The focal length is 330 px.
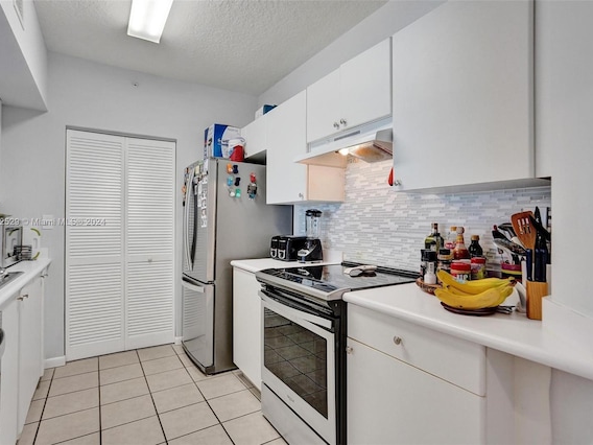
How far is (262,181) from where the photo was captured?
2.91m

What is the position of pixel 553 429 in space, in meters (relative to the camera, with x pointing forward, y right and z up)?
(0.90, 0.72, -0.58)

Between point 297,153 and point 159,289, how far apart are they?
200 cm

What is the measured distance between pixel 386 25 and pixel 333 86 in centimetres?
58

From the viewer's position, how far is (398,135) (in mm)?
1570

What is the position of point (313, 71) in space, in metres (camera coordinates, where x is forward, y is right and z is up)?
(2.85, 0.15, 1.30)

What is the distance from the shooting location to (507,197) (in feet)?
4.83

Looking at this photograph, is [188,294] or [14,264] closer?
[14,264]

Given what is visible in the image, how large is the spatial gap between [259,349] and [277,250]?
82cm

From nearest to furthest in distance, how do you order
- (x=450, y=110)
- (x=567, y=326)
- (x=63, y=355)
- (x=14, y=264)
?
(x=567, y=326)
(x=450, y=110)
(x=14, y=264)
(x=63, y=355)

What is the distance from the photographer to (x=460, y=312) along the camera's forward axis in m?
1.11

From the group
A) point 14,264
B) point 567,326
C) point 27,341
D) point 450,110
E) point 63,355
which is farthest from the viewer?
point 63,355

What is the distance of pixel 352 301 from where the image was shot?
55.1 inches

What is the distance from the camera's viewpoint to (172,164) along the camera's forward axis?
3350 mm

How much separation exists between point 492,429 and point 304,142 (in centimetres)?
186

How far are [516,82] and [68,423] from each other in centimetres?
286

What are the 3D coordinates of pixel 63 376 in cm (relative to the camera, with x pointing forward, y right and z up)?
(265, -183, -121)

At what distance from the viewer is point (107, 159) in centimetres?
309

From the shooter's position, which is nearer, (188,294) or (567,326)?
(567,326)

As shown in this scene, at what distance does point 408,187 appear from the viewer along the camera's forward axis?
60.6 inches

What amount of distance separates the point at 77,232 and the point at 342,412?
2.72 metres

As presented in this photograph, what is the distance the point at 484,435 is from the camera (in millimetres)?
914

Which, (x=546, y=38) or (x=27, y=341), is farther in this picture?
(x=27, y=341)
